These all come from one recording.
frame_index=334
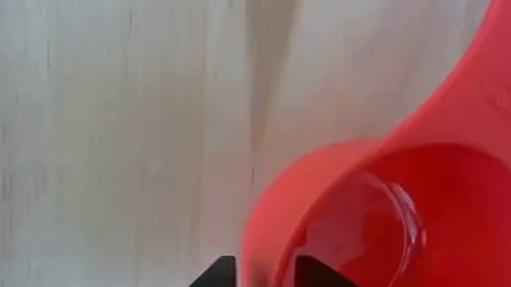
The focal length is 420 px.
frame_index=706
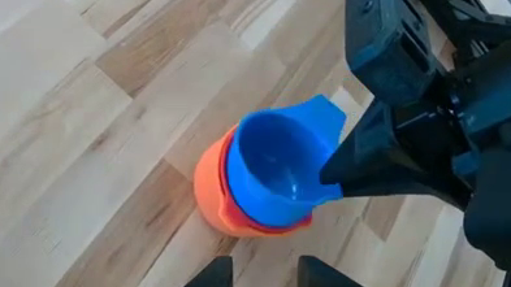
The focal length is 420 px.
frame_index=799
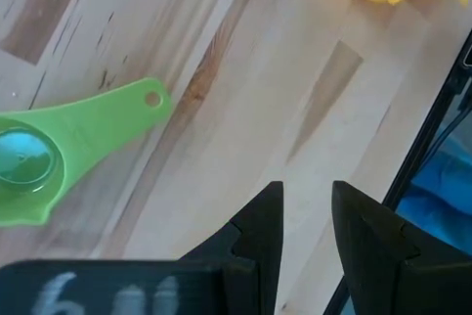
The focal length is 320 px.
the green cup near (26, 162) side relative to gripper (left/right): left
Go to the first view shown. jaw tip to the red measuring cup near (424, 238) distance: 0.06 m
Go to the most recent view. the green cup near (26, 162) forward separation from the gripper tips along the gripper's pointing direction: 0.09 m
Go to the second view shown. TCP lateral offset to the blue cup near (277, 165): right by 0.02 m
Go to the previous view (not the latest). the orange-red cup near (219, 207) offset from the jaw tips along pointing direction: 0.17 m
